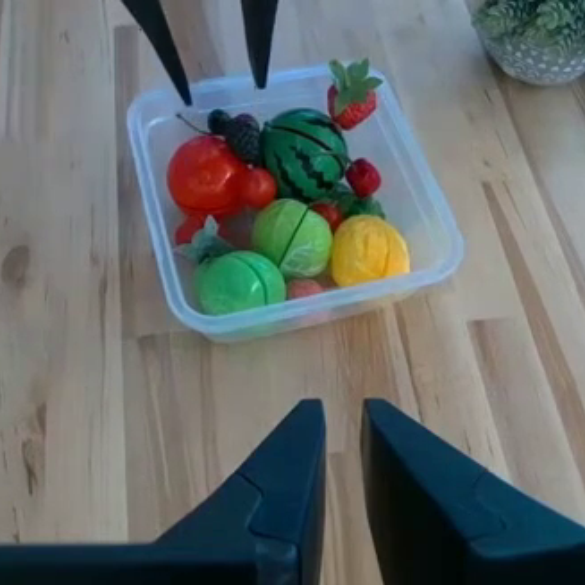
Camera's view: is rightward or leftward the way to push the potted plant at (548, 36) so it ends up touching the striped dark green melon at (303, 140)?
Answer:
leftward
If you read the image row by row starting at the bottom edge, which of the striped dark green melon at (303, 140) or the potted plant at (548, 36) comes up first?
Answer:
the striped dark green melon
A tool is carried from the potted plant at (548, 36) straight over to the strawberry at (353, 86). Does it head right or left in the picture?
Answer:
left
